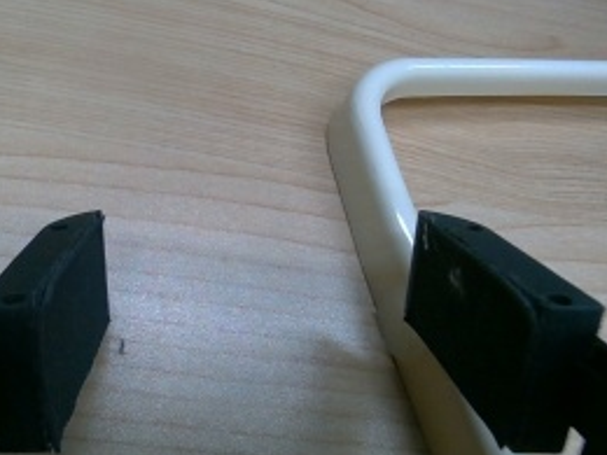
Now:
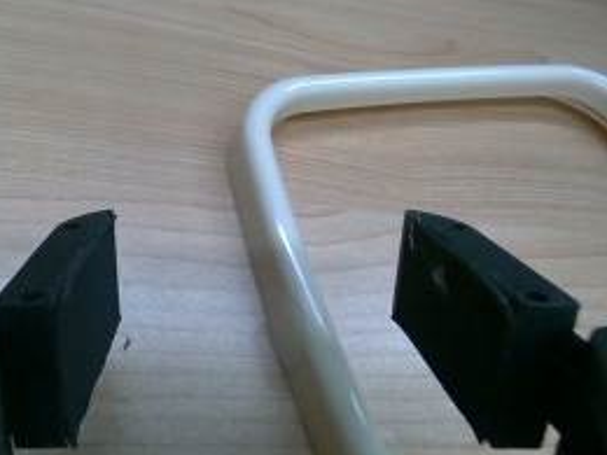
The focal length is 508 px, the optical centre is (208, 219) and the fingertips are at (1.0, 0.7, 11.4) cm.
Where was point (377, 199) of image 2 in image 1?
[485, 193]
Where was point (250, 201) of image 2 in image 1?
[361, 182]
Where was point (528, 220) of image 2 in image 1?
out of view
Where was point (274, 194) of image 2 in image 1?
[388, 176]
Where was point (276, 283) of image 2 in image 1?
[389, 271]
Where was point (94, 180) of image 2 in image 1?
[189, 151]
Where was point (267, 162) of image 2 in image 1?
[379, 141]
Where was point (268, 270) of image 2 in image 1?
[379, 256]
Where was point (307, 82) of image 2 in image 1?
[416, 64]
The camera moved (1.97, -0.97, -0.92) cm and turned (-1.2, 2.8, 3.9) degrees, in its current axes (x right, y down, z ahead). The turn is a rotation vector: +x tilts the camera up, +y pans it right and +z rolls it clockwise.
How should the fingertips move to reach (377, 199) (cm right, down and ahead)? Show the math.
Same point in image 1: (485, 193)
Lens distortion: small
Corrected for the turn = (485, 193) rotated by (1.2, -2.8, -3.9) degrees = (451, 166)
Parallax in x = 451 − 377 = 74 px
Pixels from centre = 451 − 208 = 243 px
Depth = (focal length × move right − pixels from centre × move ahead) ÷ parallax = (508 × 1.97 − 243 × (-0.92)) ÷ 74 = (1000.76 − (-223.56)) ÷ 74 = 1224.32 ÷ 74 = 16.5 cm
Right of the camera = (x − centre x) × depth ÷ focal length = (377 − 208) × 16.5 ÷ 508 = 5.5 cm
Down from the camera = (y − centre y) × depth ÷ focal length = (199 − 219) × 16.5 ÷ 508 = -0.6 cm
Offset = (right, down, depth) − fingertips = (5.5, -0.6, 16.5) − (1.0, 0.7, 11.4) = (4.5, -1.3, 5.1) cm
Between the fingers? no
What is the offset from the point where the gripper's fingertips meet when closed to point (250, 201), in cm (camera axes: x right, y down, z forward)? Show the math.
Same point in image 1: (361, 182)
Lens distortion: small
Corrected for the turn = (361, 182) rotated by (1.2, -2.8, -3.9) degrees = (331, 162)
Parallax in x = 331 − 250 = 81 px
Pixels from centre = 331 − 208 = 123 px
Depth = (focal length × move right − pixels from centre × move ahead) ÷ parallax = (508 × 1.97 − 123 × (-0.92)) ÷ 81 = (1000.76 − (-113.16)) ÷ 81 = 1113.92 ÷ 81 = 13.8 cm
Right of the camera = (x − centre x) × depth ÷ focal length = (250 − 208) × 13.8 ÷ 508 = 1.1 cm
Down from the camera = (y − centre y) × depth ÷ focal length = (201 − 219) × 13.8 ÷ 508 = -0.5 cm
Offset = (right, down, depth) − fingertips = (1.1, -0.5, 13.8) − (1.0, 0.7, 11.4) = (0.1, -1.2, 2.4) cm
Between the fingers? no
